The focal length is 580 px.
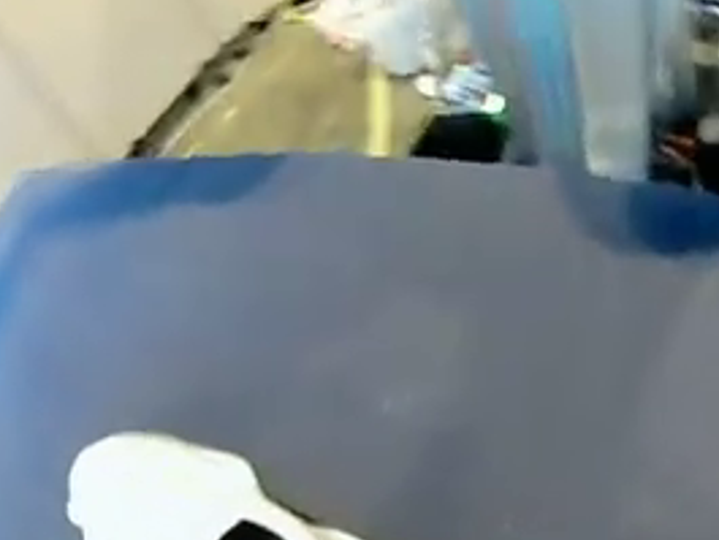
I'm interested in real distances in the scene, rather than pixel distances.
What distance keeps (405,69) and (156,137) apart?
1166mm

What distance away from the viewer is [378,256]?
46.2cm

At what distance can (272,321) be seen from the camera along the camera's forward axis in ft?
1.53

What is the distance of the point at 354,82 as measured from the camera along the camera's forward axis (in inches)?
83.77

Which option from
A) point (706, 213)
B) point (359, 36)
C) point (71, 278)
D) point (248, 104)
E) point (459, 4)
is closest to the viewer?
point (706, 213)

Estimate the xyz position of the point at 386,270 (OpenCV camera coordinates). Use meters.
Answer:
(0.021, 0.000, 0.450)

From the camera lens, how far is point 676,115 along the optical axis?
786mm

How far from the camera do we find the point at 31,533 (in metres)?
0.45

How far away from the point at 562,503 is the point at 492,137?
921 mm

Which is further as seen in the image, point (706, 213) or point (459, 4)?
point (459, 4)

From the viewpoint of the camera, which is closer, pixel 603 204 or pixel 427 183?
pixel 603 204

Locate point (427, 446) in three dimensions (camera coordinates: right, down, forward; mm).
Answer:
(41, 112, 351)

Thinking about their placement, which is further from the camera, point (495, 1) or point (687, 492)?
point (495, 1)

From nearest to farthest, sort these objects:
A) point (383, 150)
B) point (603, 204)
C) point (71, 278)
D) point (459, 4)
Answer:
point (603, 204), point (71, 278), point (459, 4), point (383, 150)

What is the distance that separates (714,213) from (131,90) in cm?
240.2

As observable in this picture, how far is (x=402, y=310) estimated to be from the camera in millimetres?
421

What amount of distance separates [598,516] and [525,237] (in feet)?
0.70

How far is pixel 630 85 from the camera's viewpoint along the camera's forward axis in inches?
27.29

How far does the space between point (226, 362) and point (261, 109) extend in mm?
1973

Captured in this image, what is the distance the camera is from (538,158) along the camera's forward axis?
83.2 centimetres

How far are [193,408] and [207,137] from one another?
2055mm

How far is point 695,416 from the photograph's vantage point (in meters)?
0.29

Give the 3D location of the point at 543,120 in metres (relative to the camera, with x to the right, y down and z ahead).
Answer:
(0.246, -0.214, 0.753)
